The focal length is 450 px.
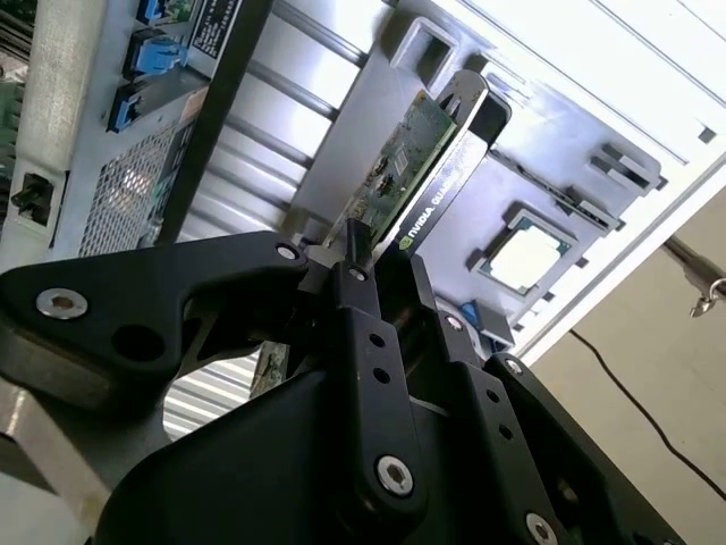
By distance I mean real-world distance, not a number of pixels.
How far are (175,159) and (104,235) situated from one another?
0.083 meters

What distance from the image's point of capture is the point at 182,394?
17.84 inches

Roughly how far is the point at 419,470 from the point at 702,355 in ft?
6.135

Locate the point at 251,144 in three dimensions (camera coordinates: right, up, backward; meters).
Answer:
(-0.078, 0.090, -0.316)

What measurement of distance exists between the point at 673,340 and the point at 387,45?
161.6 cm

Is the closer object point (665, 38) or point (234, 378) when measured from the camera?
point (665, 38)

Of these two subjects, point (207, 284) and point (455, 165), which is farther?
point (455, 165)

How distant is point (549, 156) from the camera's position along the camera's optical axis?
31.0 cm

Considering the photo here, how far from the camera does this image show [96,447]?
6.0 cm

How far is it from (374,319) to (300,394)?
0.088ft

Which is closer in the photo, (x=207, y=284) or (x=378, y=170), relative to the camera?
(x=207, y=284)

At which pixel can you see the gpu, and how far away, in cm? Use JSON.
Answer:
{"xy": [413, 159], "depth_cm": 13.8}

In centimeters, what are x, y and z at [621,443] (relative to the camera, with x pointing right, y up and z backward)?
(102.1, -67.6, -175.0)

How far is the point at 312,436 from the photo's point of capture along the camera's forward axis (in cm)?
7.1

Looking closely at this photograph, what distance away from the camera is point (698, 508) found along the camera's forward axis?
1989 mm

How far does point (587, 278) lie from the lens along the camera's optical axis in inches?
14.61

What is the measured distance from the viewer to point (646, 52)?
280 mm

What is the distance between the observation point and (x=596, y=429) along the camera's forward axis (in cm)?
170.9
